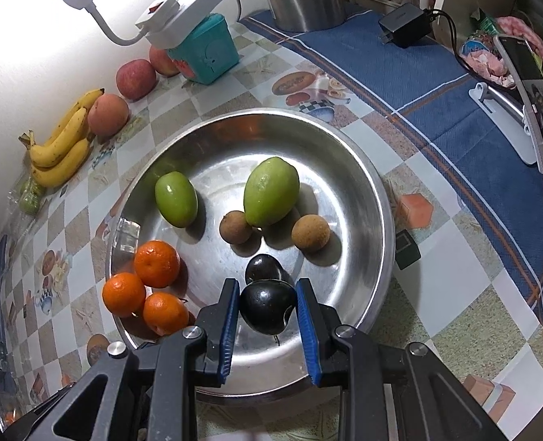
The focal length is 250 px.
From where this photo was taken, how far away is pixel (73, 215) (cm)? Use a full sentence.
The distance from the camera to pixel (73, 215) is 27.9cm.

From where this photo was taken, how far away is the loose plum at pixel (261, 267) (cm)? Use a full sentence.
The distance from the camera to the loose plum at pixel (261, 267) is 16.1cm.

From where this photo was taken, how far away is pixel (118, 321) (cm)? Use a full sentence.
The distance from the camera to pixel (118, 321) is 16.0cm.

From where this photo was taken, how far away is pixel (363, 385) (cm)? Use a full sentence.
The distance from the camera to pixel (363, 385) is 5.4cm.

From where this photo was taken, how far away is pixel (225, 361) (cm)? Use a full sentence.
The distance from the camera to pixel (225, 361) is 7.1cm.

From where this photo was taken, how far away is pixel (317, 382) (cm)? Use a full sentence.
The distance from the camera to pixel (317, 382) is 6.6cm.

